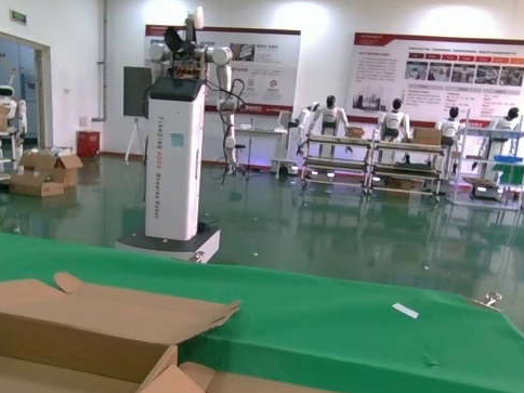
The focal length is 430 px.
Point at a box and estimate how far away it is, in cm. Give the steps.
Location: (424, 136)
Edges: (414, 135), (441, 137)
Size in the image = √((441 − 414)² + (137 − 135)²) = 27 px
True size ≈ 34.6 cm
Distance from the camera = focal length × true size ÷ size in the image = 430 × 34.6 ÷ 27 = 551.0 cm
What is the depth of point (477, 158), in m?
5.65
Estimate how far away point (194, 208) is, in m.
2.68
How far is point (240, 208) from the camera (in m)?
4.66
